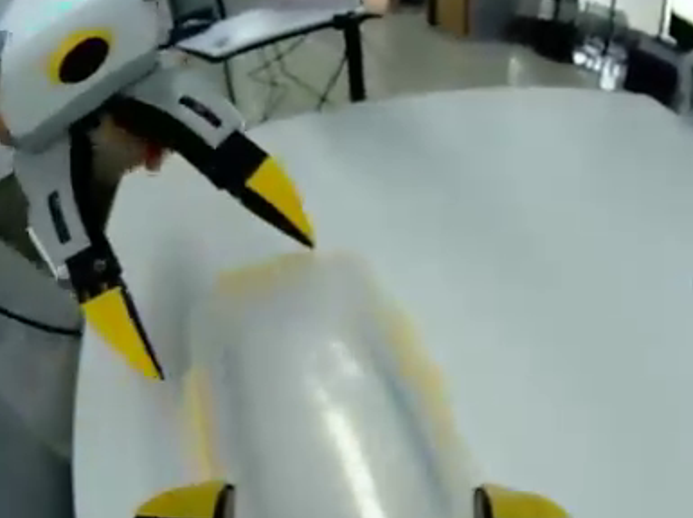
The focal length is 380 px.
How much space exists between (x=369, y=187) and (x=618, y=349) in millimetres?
281

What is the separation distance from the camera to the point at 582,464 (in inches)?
6.96

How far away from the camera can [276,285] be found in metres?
0.31

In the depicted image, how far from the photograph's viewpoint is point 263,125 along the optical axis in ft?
1.84

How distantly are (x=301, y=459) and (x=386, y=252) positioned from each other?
18.2cm

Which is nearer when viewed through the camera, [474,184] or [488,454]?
[488,454]

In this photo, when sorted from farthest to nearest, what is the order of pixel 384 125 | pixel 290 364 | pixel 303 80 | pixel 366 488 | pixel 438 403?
pixel 303 80
pixel 384 125
pixel 290 364
pixel 438 403
pixel 366 488

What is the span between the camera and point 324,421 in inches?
8.67

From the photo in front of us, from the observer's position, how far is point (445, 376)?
0.23 m

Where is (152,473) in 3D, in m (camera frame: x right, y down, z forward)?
(-0.131, 0.137, 0.199)

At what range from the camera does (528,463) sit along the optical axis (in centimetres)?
18.5

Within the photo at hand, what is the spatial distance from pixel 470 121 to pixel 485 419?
1.426 ft

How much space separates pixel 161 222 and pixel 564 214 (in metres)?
0.44

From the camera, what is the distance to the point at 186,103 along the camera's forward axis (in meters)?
0.17

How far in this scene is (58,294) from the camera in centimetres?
30.3

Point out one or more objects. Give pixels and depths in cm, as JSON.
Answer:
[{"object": "container", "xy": [323, 427], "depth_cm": 21.8}]

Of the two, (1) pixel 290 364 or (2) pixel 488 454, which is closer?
(2) pixel 488 454

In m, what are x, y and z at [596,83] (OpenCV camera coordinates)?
(2.554, -1.958, 3.061)
